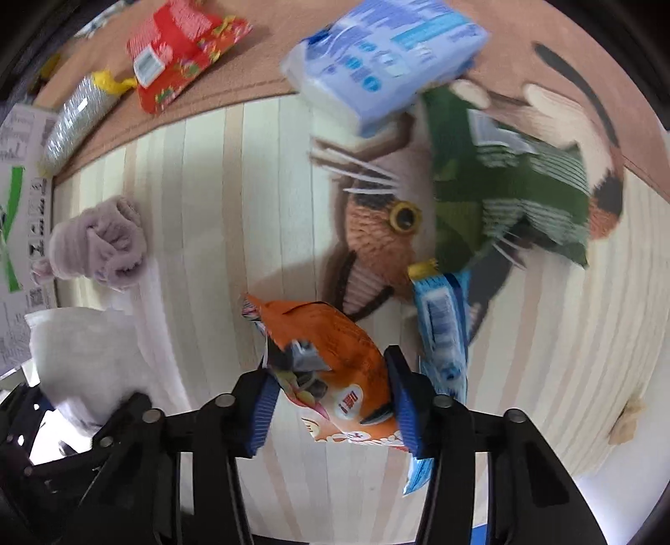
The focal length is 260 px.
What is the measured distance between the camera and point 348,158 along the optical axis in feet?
0.396

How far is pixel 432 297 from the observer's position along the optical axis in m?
0.110

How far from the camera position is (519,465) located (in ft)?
0.140

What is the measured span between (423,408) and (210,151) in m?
0.162

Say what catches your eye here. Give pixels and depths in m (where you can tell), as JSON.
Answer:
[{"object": "red packet", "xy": [180, 46]}, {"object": "cat-face plush", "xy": [377, 239], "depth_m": 0.129}, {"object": "orange snack bag", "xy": [335, 356], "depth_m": 0.100}, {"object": "blue wrapper", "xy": [444, 331], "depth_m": 0.111}, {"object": "blue tissue pack", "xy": [385, 63]}, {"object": "purple cloth", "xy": [101, 243]}]

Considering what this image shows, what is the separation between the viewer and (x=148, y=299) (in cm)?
14.5

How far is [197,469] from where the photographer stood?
4.6cm

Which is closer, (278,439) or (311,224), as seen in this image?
(311,224)

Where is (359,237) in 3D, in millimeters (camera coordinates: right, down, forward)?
(13, -24, 129)

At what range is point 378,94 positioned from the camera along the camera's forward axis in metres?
0.086

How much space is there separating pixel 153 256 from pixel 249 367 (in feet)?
0.313

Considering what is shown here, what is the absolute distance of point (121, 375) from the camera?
0.160m

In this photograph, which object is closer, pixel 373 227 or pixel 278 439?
pixel 373 227

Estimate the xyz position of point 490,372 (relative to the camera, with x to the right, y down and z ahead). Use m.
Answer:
(0.102, 0.058, 0.140)

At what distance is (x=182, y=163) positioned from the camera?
0.410ft

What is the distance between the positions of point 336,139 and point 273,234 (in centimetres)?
6.0

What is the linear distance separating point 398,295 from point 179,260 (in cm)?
13.0

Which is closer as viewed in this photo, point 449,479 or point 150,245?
point 449,479
